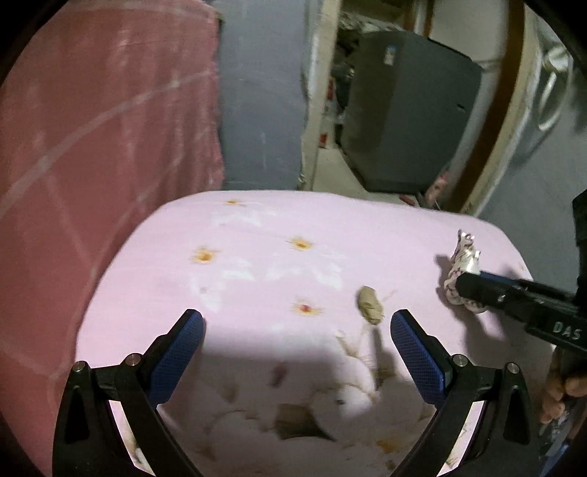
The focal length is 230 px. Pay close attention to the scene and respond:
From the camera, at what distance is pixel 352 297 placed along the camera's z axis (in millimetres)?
142

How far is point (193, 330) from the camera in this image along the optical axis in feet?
0.321

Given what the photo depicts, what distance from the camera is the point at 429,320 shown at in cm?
13.3

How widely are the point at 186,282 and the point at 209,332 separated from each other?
3.7 centimetres

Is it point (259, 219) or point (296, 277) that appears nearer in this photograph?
point (296, 277)

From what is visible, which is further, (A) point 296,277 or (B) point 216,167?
(B) point 216,167

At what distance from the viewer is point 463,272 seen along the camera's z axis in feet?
0.426

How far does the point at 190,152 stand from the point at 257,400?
33.7 centimetres

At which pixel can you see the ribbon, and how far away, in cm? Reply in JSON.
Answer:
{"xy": [463, 268], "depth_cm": 13.4}

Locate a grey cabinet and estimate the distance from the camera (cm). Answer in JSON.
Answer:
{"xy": [411, 110], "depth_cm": 74.5}

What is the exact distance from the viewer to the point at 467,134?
77.2cm

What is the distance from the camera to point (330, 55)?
1.206 ft

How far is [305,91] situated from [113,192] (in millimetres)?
462

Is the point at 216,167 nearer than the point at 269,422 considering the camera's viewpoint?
No

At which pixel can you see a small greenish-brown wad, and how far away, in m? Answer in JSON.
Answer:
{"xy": [369, 305], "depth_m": 0.138}

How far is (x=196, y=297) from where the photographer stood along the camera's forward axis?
0.123 meters

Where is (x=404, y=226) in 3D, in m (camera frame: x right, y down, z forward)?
(0.104, -0.020, 0.197)

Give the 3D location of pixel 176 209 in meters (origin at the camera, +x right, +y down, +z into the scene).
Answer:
(-0.105, -0.034, 0.177)

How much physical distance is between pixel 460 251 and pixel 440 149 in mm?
1081

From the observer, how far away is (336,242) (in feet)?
0.558
